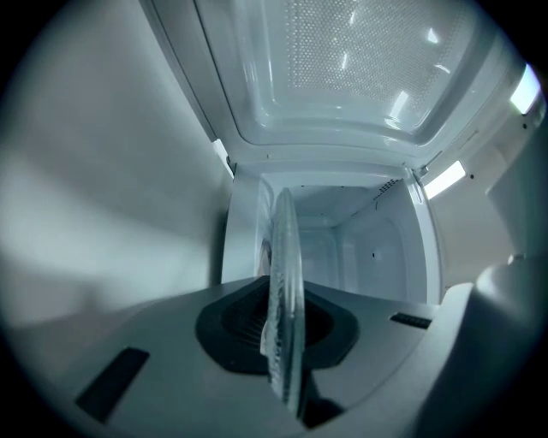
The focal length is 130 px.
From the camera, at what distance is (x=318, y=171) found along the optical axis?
0.128 m

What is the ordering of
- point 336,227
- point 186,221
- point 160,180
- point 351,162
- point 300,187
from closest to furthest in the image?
1. point 160,180
2. point 186,221
3. point 351,162
4. point 300,187
5. point 336,227

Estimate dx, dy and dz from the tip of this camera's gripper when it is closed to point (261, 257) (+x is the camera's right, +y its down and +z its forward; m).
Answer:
(-0.019, -0.017, 0.007)

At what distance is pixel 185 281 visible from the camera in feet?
0.291

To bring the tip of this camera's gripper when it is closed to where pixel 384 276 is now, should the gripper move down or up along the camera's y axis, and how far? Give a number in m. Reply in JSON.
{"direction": "down", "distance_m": 0.046}

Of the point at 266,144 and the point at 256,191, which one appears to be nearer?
the point at 266,144

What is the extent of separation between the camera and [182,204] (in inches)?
3.44

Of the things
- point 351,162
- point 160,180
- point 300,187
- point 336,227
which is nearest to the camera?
point 160,180

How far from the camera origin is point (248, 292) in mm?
75

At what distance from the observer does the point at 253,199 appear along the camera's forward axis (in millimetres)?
125

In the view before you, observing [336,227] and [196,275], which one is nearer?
[196,275]

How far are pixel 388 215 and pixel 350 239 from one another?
0.145 m

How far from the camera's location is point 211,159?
0.112 metres

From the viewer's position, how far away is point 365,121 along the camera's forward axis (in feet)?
0.261

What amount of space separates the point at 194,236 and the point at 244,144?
92 mm

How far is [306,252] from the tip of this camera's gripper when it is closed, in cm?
26.2

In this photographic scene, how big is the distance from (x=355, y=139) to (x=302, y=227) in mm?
278

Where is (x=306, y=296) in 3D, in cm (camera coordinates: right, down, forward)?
(2.1, 5.0, 7.3)

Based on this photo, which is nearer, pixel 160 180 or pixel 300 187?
pixel 160 180

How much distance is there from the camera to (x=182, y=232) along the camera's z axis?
0.089 metres

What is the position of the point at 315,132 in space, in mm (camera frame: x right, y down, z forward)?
(34, -69, 90)

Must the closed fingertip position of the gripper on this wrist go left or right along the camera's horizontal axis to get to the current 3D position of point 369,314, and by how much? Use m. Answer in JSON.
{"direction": "right", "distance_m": 0.039}

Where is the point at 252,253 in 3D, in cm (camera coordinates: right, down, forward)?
(-1.8, 3.2, 11.1)

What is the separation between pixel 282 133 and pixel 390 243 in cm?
20.7

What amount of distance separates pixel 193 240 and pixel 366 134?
0.173 metres

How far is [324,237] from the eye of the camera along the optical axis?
35.6cm

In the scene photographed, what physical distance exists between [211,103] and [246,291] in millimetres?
129
